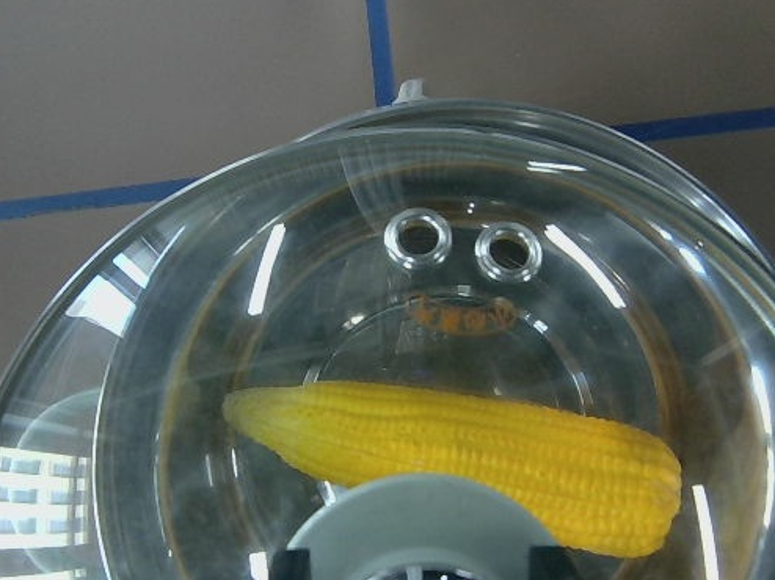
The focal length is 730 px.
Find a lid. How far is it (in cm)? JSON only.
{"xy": [523, 265], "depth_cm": 24.5}
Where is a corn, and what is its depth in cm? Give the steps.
Position in the image: (600, 480)
Endpoints: (226, 398), (678, 504)
Span in the image = √((678 - 226)² + (504 - 398)²) = 464 px
Actual span ≈ 16.9 cm
Distance from the camera = focal length × actual span / span in the image = 730 × 16.9 / 464 = 26.6 cm
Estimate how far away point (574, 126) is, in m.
0.207
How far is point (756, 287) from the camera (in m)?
0.195
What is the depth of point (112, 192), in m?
0.380
